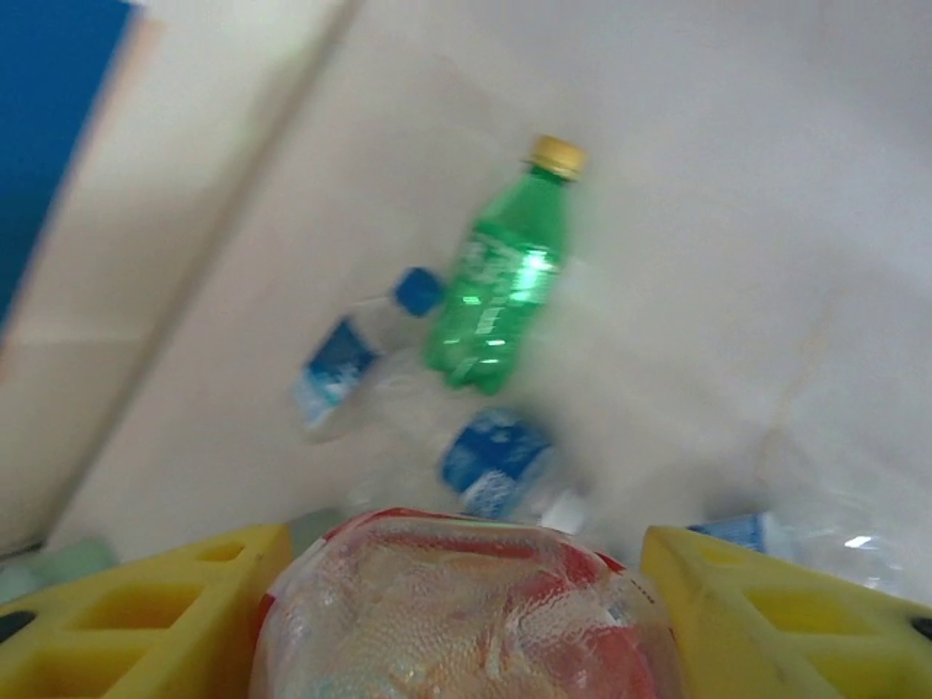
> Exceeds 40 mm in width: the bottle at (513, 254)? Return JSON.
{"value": true}
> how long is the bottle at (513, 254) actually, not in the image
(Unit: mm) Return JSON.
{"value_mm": 160}
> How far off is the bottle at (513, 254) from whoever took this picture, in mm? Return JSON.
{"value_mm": 327}
